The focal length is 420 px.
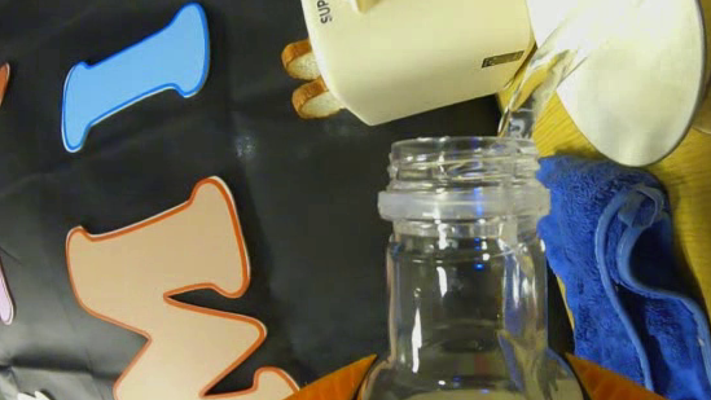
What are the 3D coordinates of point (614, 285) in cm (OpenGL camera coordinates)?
(13.7, -5.5, -18.8)

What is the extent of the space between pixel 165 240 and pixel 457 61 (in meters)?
0.42

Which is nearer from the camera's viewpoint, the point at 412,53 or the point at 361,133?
the point at 412,53

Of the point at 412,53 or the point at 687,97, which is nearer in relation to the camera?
the point at 687,97

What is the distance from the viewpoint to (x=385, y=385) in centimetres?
9.2

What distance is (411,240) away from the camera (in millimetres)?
86

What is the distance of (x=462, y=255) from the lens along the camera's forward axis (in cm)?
8.0

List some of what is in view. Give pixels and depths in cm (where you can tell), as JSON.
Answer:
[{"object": "tipped water bottle", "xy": [468, 326]}, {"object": "teacup", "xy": [643, 35], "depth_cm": 7.5}]

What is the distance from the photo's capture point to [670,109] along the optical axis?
7.3cm

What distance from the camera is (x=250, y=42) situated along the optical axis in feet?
1.53

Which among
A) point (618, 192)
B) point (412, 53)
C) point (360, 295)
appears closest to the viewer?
point (618, 192)

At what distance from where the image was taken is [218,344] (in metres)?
0.47

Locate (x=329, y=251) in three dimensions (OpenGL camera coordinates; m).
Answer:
(-0.032, -0.068, -0.481)

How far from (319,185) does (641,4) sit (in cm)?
43.7

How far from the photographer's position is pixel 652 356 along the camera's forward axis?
0.673 ft

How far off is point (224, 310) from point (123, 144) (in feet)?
0.92

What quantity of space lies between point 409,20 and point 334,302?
35.6 centimetres

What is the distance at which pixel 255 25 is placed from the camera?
0.46 m
